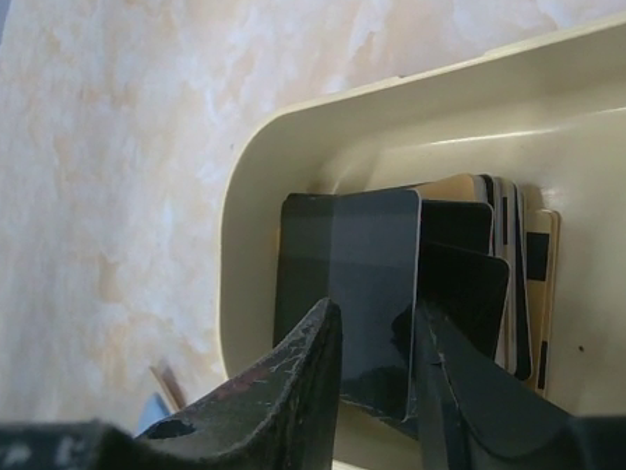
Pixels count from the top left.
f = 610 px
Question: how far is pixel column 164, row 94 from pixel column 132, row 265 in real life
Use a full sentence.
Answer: The actual distance between pixel column 132, row 265 and pixel column 164, row 94 is close to 3.8 in.

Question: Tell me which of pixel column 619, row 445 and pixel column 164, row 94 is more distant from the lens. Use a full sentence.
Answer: Out of pixel column 619, row 445 and pixel column 164, row 94, the one further from the camera is pixel column 164, row 94.

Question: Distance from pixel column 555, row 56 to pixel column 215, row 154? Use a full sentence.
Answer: The straight-line distance between pixel column 215, row 154 and pixel column 555, row 56 is 7.7 in.

